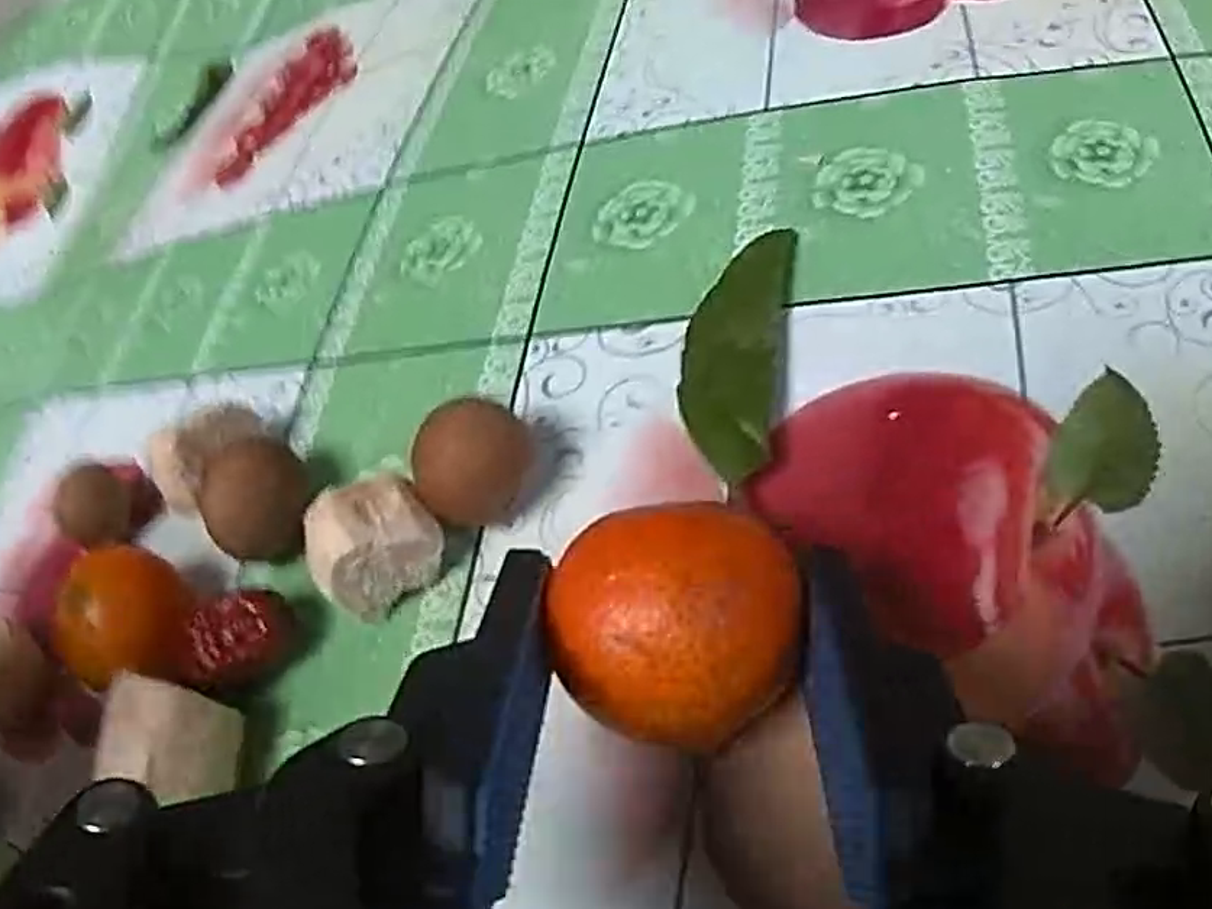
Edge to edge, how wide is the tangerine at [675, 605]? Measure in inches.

about 1.3 inches

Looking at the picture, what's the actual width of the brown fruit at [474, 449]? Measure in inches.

about 0.8 inches

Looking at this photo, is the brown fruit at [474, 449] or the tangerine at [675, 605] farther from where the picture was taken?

the brown fruit

